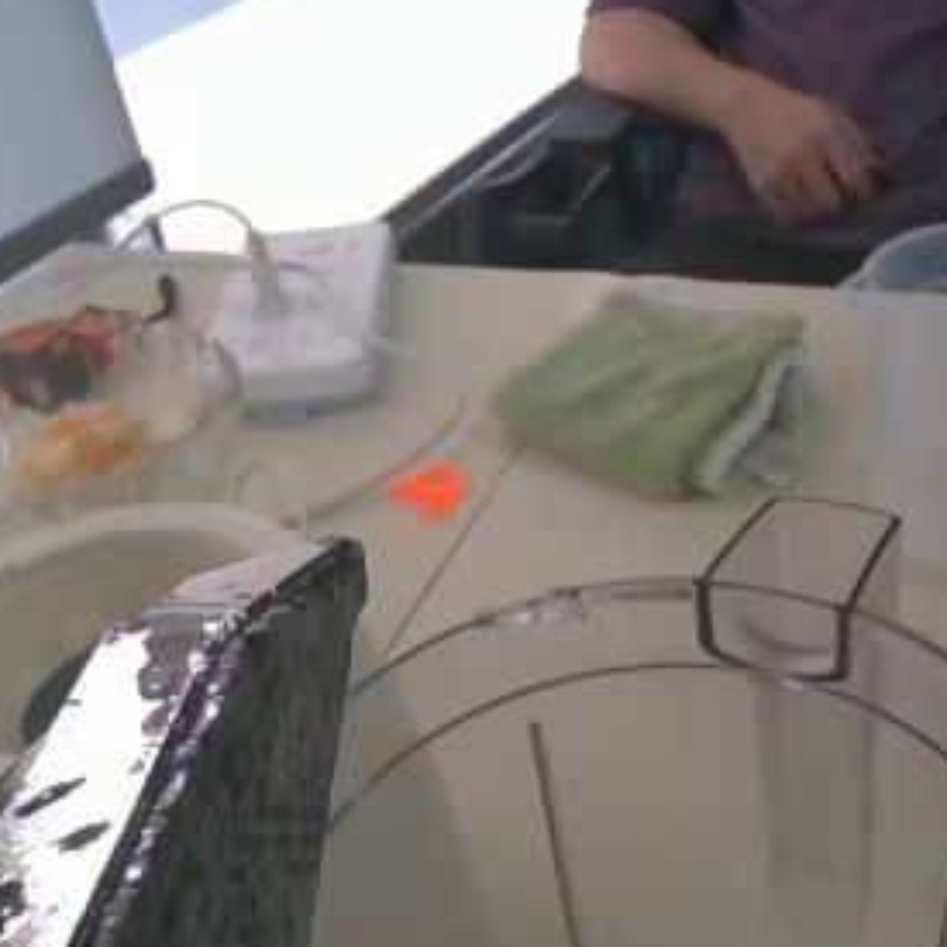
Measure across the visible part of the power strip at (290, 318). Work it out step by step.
Actual size ≈ 9.0 cm
Opposite edges: (215, 318), (387, 318)
Apparent size = 387 - 215 = 172 px
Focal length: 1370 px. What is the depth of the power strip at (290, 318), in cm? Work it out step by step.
Distance from the camera = focal length * actual size / apparent size = 1370 * 9.0 / 172 = 71.7 cm
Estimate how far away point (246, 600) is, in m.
0.085
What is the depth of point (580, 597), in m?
0.261
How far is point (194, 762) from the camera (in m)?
0.068
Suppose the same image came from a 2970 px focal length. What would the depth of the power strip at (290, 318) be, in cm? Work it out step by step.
Distance from the camera = focal length * actual size / apparent size = 2970 * 9.0 / 172 = 155.4 cm
